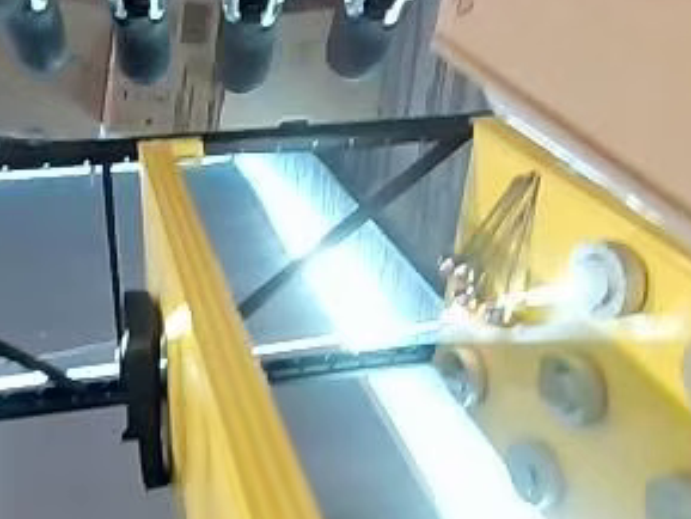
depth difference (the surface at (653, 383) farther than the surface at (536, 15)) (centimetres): 41
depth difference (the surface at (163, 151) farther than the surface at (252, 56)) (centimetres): 67
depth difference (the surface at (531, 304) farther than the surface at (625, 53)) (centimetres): 65
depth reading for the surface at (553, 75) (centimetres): 47
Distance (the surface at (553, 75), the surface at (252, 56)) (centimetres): 26
